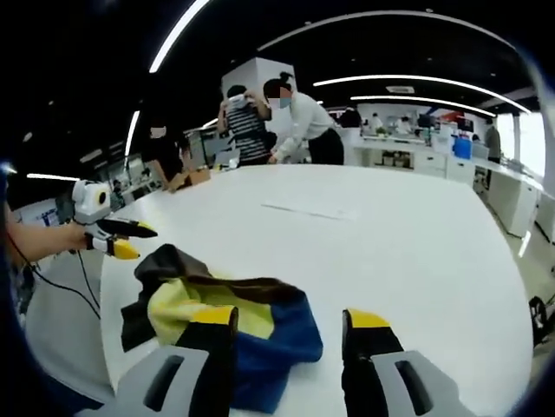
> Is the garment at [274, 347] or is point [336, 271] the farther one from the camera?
point [336, 271]
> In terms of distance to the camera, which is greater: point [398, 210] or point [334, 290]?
point [398, 210]
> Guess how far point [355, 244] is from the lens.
33.2 cm
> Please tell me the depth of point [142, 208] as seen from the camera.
92.0 cm
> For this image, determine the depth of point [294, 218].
46.9 cm
